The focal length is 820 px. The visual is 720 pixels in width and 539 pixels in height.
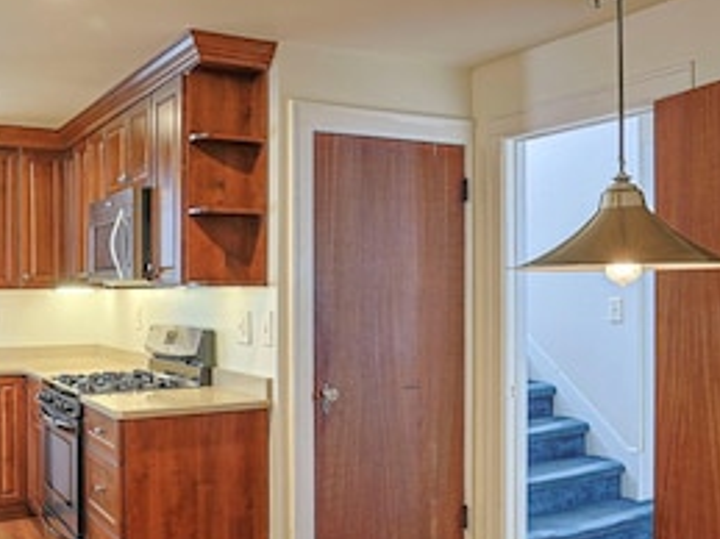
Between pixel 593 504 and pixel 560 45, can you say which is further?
pixel 593 504

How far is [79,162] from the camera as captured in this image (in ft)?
16.0

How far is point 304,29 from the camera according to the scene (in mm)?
3253

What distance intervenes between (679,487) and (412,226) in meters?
1.51

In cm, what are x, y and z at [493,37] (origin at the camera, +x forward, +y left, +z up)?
(345, -53, 96)

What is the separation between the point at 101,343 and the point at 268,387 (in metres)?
2.64

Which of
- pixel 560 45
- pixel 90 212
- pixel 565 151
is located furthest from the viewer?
pixel 565 151

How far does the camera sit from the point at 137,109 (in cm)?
390

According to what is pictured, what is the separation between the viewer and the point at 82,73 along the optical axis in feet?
12.4

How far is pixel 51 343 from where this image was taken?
5.55 metres

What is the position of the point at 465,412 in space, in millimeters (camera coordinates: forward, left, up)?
(3871, -476, -671)

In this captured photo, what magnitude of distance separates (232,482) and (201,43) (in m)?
1.80

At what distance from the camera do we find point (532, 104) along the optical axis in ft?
11.9

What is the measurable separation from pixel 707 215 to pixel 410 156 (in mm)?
1344

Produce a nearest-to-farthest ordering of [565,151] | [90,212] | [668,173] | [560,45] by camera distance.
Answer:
[668,173]
[560,45]
[90,212]
[565,151]

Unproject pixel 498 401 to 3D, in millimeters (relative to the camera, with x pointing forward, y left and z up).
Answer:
(3763, -611, -600)

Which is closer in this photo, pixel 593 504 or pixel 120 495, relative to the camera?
pixel 120 495

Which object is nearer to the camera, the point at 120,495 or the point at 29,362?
the point at 120,495

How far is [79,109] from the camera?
4593mm

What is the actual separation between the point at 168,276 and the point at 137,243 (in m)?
0.29

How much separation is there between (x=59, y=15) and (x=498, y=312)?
87.9 inches

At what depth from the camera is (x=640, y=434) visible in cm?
483

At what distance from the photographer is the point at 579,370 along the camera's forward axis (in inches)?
205
